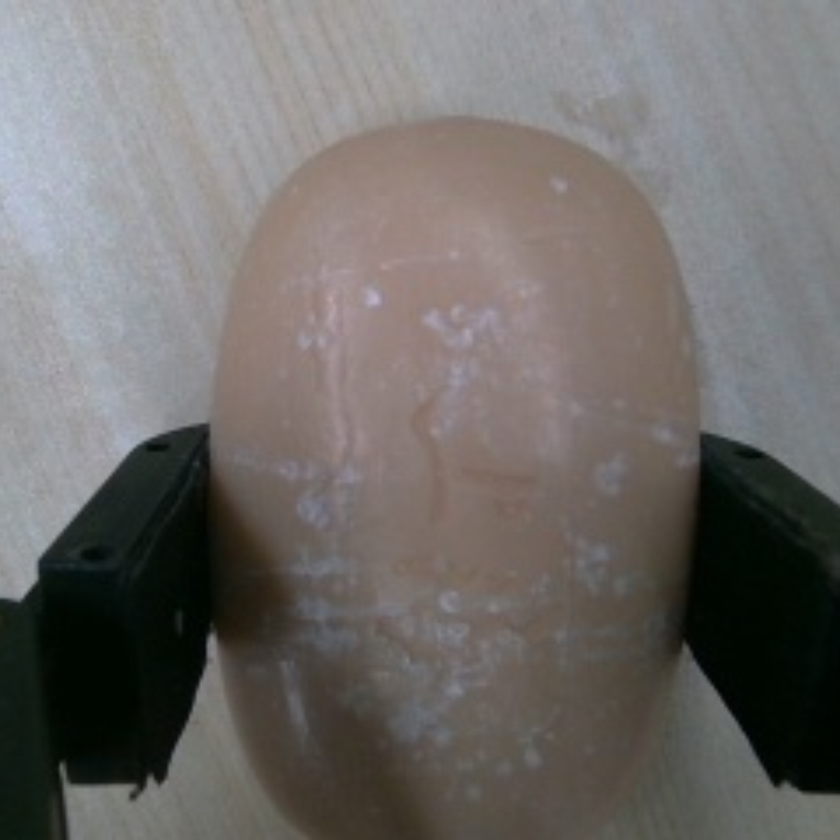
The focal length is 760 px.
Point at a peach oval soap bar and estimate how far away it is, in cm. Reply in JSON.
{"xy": [453, 498], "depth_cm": 6.9}
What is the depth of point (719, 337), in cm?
10.6
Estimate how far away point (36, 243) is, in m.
0.105
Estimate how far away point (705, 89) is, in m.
0.102
